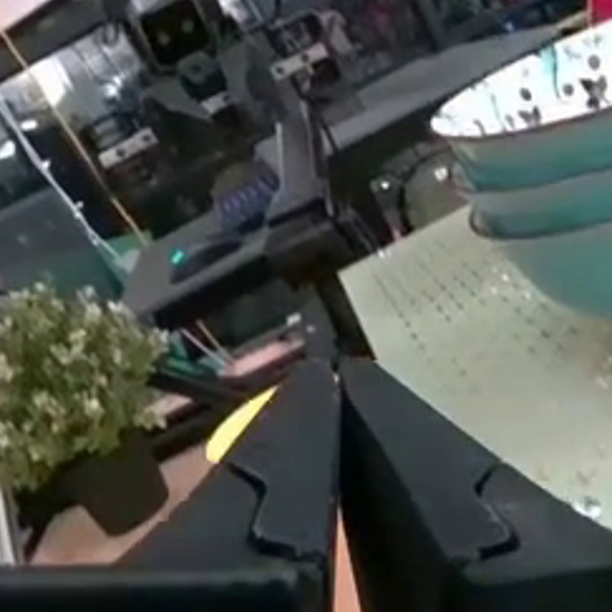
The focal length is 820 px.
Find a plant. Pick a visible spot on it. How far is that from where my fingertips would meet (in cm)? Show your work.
Where the fingertips would meet: pixel (342, 389), depth ≈ 10.9 cm
Plant: pixel (56, 358), depth ≈ 63.0 cm
Ahead = object depth - fingertip depth = 63.0 - 10.9 = 52.1 cm
Right of the fingertips ≈ -17.0 cm
Down from the fingertips ≈ 6.5 cm
Total distance = √(ahead² + right² + down²) = √(52.1² + (-17.0)² + 6.5²) = 55.2 cm
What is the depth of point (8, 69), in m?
3.66
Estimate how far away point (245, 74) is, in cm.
55.1
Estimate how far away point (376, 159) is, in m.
1.19
